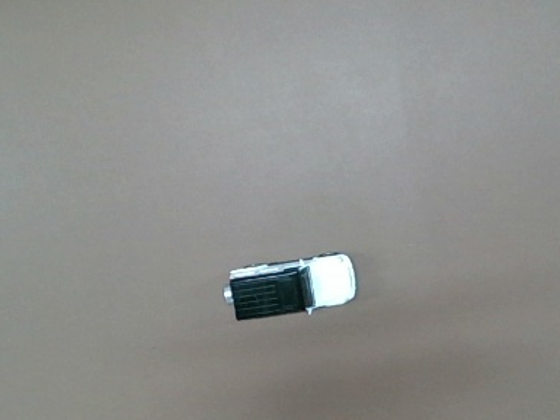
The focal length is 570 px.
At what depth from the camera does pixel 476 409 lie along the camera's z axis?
0.576 meters

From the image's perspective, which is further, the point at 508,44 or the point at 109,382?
the point at 109,382

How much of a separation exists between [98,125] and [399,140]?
31.4cm

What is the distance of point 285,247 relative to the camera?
59.5cm

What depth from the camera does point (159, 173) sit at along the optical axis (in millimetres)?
607

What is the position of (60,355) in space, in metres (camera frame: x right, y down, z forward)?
(-0.241, 0.161, 0.630)

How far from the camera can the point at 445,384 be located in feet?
1.900

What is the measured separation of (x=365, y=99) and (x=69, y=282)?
372 millimetres

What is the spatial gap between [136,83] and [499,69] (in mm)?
371

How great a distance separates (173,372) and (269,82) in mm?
327

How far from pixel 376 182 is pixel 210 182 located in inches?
6.80

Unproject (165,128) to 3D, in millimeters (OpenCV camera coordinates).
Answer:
(-118, -84, 604)

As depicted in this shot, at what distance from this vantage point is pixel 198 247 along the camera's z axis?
60.6 cm

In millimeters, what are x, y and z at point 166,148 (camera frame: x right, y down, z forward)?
(-117, -63, 605)

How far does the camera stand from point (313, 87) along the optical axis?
0.583 meters

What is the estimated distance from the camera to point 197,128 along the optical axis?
600 millimetres

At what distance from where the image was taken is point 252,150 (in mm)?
594

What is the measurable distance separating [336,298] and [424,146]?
0.180 meters

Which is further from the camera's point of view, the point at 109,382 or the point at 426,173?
the point at 109,382

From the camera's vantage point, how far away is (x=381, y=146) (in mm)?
577

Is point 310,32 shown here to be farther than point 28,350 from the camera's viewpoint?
No
